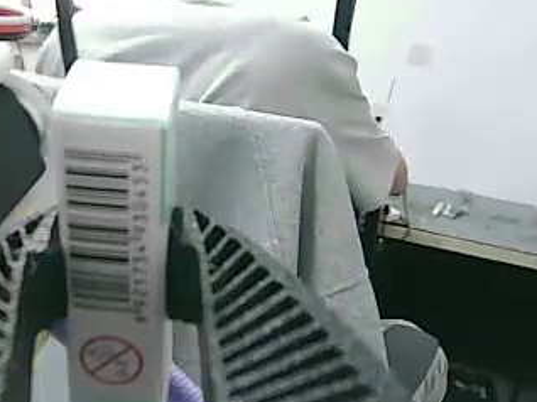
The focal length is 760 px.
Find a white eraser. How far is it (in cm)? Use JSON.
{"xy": [113, 110], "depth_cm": 11.2}
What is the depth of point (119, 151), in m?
0.114
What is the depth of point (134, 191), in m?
0.118
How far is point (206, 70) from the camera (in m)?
0.846
